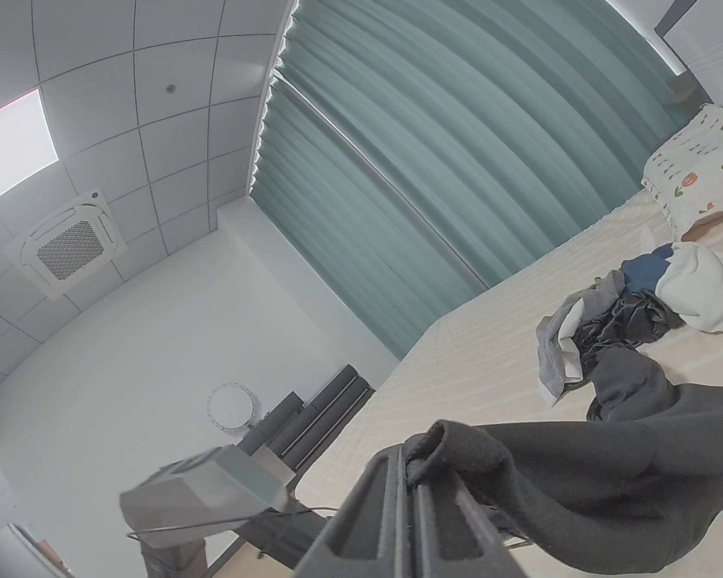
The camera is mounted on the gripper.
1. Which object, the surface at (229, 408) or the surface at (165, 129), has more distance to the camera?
surface at (229, 408)
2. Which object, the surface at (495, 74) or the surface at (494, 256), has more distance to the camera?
surface at (494, 256)
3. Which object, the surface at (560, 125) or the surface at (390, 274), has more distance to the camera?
surface at (390, 274)
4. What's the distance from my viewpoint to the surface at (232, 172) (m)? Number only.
2.98
